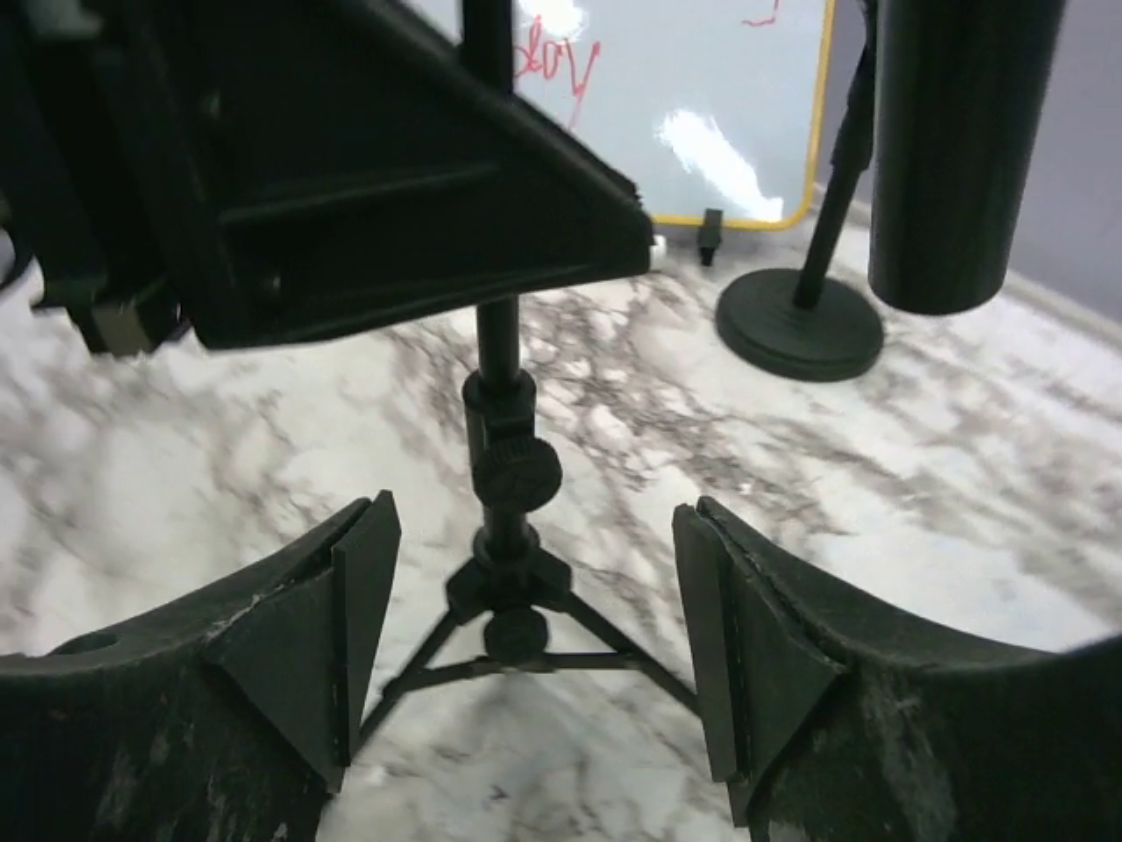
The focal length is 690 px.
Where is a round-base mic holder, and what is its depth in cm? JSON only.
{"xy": [831, 341], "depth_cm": 43.5}
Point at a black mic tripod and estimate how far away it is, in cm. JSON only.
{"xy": [512, 577], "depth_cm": 21.5}
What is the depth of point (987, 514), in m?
0.356
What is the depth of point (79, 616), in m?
0.301
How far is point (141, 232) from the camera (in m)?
0.111
